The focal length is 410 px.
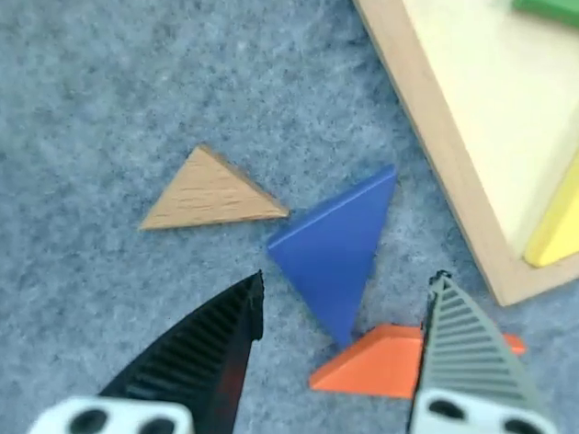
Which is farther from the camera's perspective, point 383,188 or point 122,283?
point 122,283

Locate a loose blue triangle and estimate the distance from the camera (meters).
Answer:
[338,248], 0.130 meters

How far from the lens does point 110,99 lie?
0.126 m

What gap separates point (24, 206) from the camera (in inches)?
5.48

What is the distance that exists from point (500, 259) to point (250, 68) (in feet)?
0.313

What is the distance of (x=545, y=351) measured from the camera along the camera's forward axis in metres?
0.150

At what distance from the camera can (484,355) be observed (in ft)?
0.286

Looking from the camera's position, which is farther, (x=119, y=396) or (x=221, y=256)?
(x=221, y=256)

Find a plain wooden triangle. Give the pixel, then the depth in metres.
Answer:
[210, 192], 0.125 metres

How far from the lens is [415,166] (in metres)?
0.129

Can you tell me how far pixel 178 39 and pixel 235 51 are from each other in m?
0.017

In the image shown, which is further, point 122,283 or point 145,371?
point 122,283

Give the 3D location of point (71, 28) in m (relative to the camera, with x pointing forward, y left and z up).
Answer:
(0.119, 0.063, 0.054)

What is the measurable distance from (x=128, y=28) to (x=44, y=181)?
5.7 centimetres

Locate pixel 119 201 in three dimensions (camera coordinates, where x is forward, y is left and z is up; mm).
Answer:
(137, 56, 5)

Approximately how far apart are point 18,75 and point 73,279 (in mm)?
69

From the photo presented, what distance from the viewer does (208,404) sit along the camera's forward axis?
7.9cm

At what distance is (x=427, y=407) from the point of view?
7.3cm

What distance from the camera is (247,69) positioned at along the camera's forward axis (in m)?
0.121
